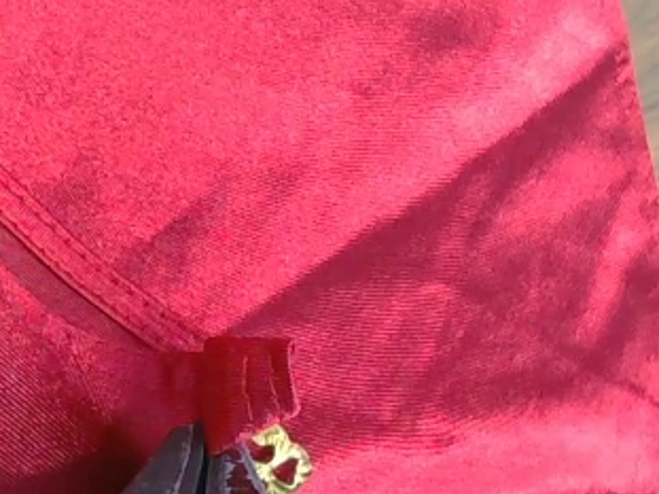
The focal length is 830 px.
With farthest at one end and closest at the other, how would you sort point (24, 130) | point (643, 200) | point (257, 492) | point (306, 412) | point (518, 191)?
point (643, 200)
point (518, 191)
point (306, 412)
point (24, 130)
point (257, 492)

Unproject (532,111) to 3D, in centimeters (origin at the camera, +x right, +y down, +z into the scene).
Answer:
(5.7, -3.8, 24.3)

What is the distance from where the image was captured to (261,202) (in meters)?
0.192

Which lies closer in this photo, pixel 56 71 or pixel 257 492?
pixel 257 492

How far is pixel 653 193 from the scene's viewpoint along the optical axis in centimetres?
28.5

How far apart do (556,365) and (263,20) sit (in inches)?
5.98

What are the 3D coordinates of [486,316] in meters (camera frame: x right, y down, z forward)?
(0.046, 0.021, 0.247)

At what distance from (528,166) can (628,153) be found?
46 millimetres

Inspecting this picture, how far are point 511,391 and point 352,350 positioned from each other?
6.9 centimetres

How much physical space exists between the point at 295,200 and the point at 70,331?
6.2 cm

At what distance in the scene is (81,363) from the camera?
169 mm

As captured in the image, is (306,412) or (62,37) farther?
(306,412)

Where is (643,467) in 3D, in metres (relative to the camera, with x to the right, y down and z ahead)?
(0.112, 0.080, 0.301)

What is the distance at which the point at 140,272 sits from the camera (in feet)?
0.578

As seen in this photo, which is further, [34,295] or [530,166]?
[530,166]

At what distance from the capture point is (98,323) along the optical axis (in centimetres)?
17.1

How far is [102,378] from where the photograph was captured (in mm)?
172

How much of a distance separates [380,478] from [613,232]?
11.3 centimetres

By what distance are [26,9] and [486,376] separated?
16.5 cm

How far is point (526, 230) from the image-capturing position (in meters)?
0.250

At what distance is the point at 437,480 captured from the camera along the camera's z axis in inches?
9.58

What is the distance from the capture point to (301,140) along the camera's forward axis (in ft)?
0.644

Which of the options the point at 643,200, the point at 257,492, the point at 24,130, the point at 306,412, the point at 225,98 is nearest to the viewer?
the point at 257,492
